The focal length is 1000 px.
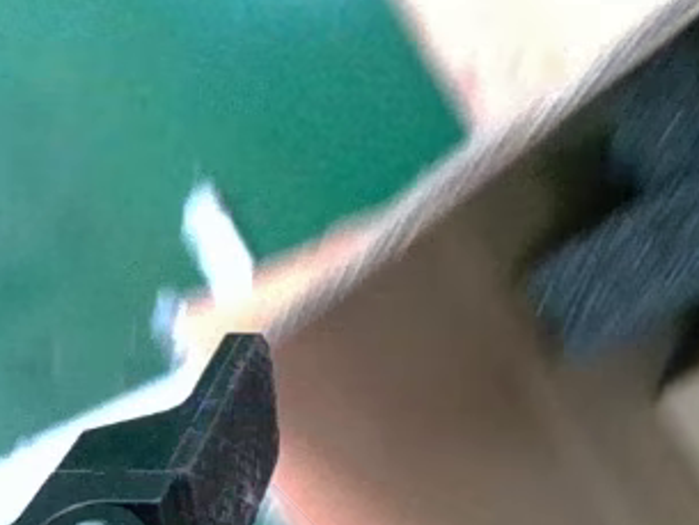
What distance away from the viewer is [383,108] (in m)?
0.473

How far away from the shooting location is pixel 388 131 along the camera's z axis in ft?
1.563

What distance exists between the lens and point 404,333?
36.3 centimetres

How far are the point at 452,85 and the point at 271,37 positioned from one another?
9.7cm

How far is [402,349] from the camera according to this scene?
14.07 inches

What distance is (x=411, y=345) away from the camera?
363 millimetres

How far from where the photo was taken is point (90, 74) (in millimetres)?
557

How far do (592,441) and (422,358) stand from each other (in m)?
0.089

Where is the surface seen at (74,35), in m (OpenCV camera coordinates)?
(-0.140, -0.118, 0.556)

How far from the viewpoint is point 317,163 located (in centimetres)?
50.3

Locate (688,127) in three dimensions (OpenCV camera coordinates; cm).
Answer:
(11.5, -4.6, 32.7)

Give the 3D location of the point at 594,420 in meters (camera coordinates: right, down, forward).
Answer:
(0.102, 0.066, 0.403)

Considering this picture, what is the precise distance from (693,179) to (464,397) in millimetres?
115

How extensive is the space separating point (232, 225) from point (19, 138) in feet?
0.472

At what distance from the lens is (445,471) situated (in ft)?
1.124

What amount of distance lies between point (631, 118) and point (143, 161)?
0.981ft

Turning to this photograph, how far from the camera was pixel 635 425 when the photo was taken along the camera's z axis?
41.6 cm

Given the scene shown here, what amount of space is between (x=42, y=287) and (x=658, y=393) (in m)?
0.367
